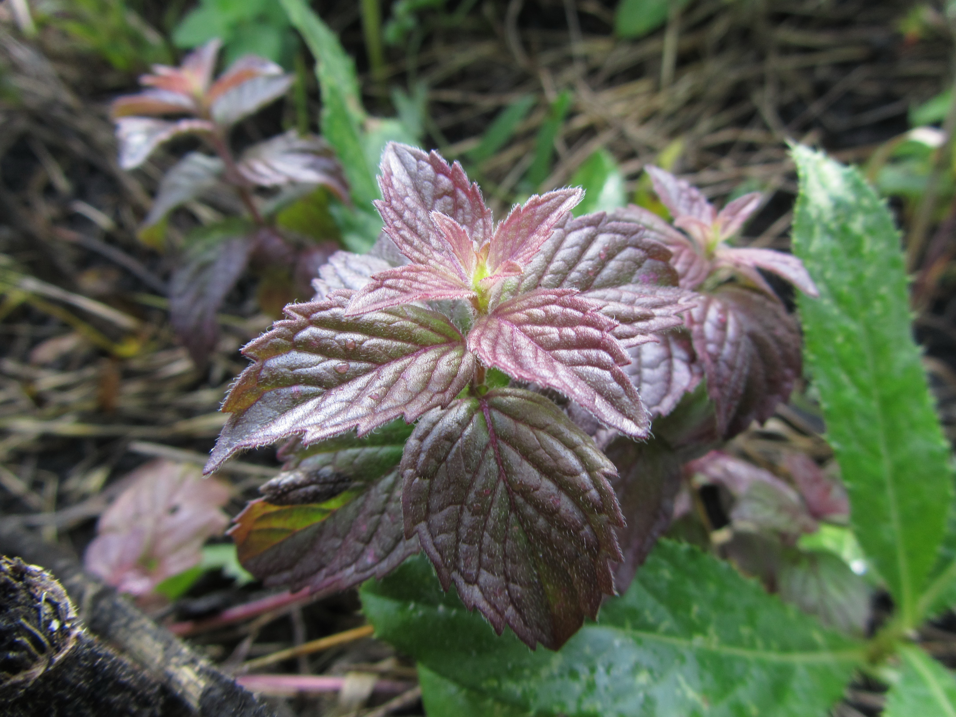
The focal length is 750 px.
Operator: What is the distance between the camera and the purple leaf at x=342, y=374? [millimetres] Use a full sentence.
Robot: Relative to the camera, the purple leaf at x=342, y=374 sits at a depth of 87 mm.
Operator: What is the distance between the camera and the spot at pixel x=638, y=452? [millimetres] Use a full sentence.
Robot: Relative to the camera, the spot at pixel x=638, y=452 sits at a depth of 113 mm.
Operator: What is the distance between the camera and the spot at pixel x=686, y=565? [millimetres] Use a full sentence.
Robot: Relative to the camera, the spot at pixel x=686, y=565 sits at a depth of 129 mm.
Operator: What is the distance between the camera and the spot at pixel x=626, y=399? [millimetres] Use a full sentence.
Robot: Relative to the camera, the spot at pixel x=626, y=399 sits at a depth of 82 mm.
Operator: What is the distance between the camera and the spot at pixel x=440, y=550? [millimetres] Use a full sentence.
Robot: Relative to the camera, the spot at pixel x=440, y=550 sits at a depth of 87 mm.
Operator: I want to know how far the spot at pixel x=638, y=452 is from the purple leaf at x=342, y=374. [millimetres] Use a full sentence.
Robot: As the crow flies, the spot at pixel x=638, y=452 to the purple leaf at x=342, y=374 is 49 mm.
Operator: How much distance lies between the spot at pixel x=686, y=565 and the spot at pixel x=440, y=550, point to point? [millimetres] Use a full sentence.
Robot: distance from the spot at pixel x=686, y=565 to the spot at pixel x=440, y=550 is roughly 59 mm
